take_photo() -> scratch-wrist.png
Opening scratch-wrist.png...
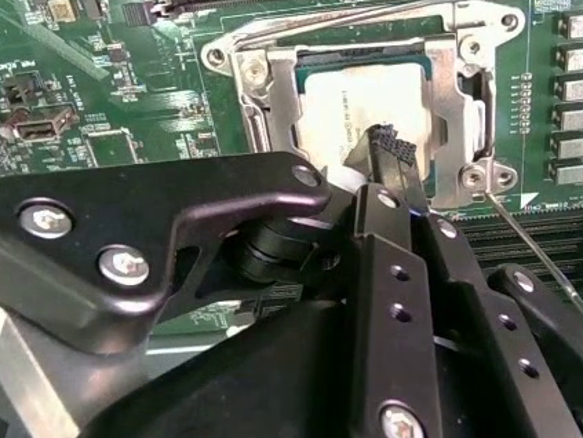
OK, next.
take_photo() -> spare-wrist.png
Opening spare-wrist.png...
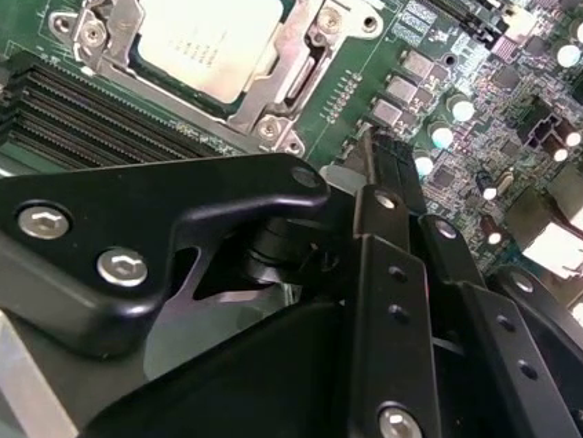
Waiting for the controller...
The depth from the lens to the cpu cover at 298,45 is 18.5 centimetres.
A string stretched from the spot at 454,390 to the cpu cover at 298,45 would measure 13.5 centimetres.
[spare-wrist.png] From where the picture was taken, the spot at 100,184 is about 8.8 centimetres away.
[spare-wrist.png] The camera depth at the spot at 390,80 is 19.0 centimetres.
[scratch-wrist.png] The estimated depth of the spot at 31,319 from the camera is 7.8 centimetres.
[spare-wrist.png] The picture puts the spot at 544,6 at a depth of 16.2 centimetres.
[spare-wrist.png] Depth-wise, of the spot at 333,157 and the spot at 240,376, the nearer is the spot at 240,376.
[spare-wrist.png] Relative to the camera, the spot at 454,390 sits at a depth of 8.5 centimetres.
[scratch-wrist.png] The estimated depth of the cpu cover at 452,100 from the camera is 16.1 centimetres.
